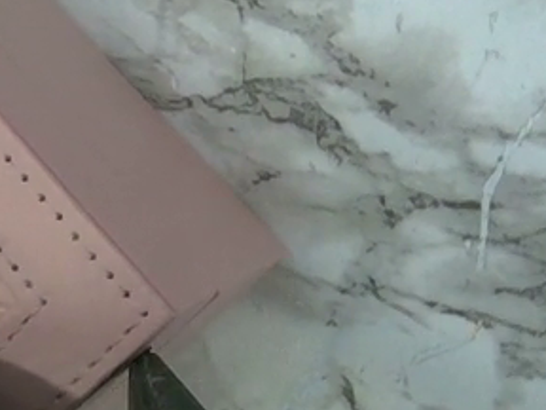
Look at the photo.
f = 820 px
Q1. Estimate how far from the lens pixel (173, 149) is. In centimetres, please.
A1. 21.8

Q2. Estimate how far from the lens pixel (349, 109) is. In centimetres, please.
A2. 23.1

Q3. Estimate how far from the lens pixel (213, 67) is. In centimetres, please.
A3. 23.7

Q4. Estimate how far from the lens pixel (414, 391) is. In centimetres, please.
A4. 23.2

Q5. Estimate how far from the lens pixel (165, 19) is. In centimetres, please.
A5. 23.8

